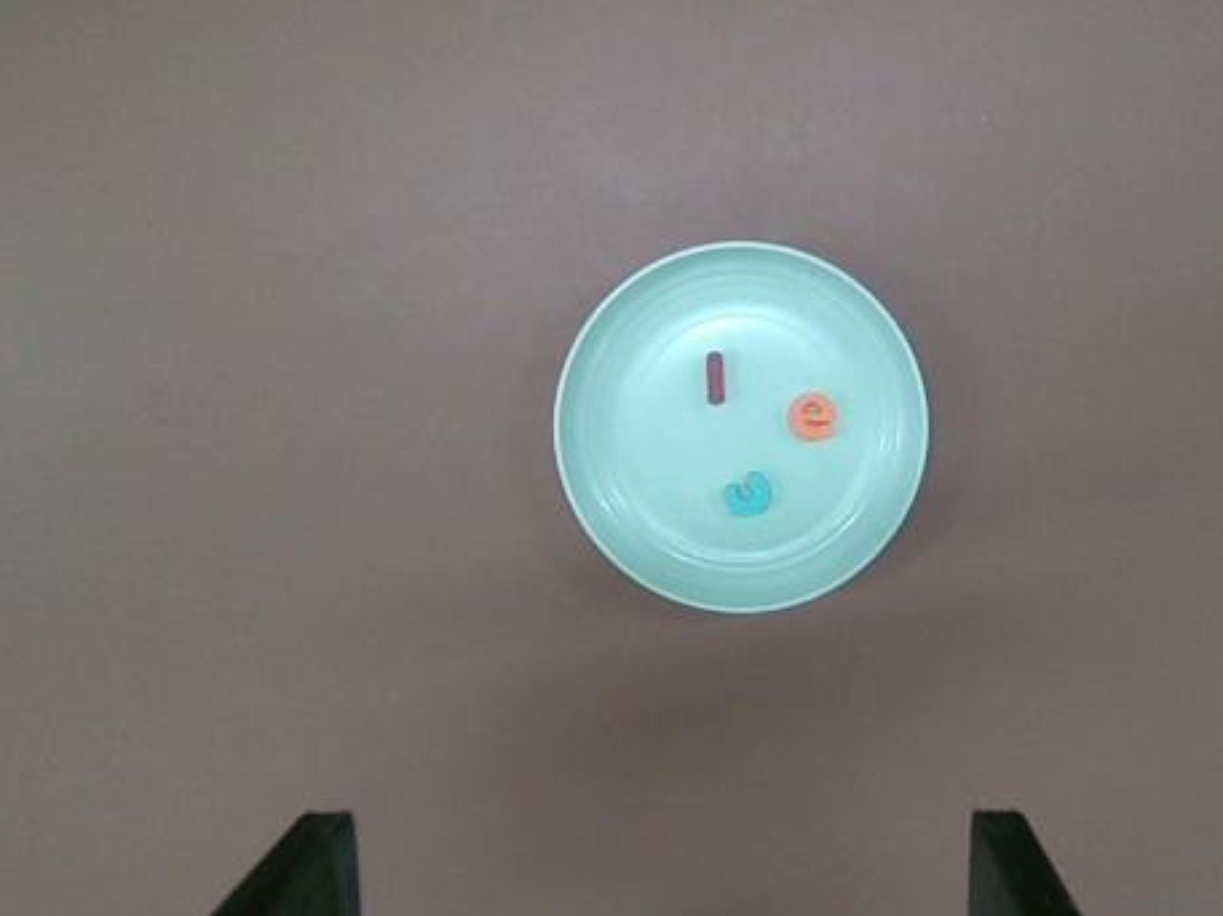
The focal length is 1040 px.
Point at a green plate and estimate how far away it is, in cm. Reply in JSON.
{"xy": [739, 413], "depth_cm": 56.5}
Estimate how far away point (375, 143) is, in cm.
55.2
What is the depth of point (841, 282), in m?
0.54
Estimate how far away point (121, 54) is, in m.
0.54
